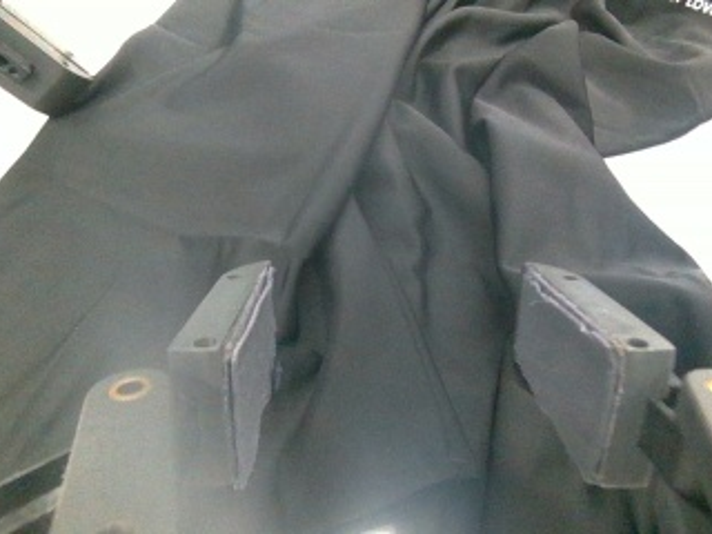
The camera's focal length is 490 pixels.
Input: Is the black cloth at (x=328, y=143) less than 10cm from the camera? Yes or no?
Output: No.
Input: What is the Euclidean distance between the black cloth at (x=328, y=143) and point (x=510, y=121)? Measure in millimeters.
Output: Roughly 72mm.
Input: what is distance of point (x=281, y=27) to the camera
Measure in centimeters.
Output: Roughly 23.1cm.
